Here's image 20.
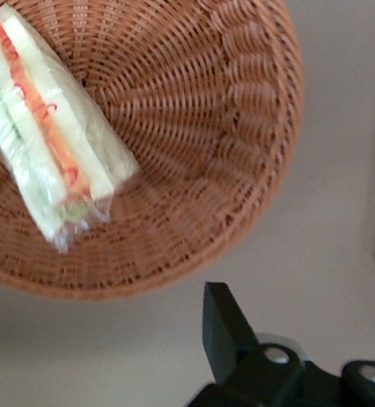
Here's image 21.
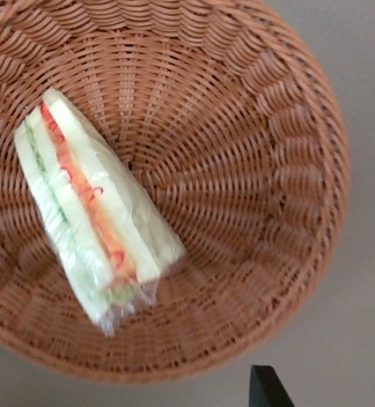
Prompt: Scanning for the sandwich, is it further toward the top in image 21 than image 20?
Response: No

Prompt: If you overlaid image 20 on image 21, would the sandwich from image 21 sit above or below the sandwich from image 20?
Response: Below

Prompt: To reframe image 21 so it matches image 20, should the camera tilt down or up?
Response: Down

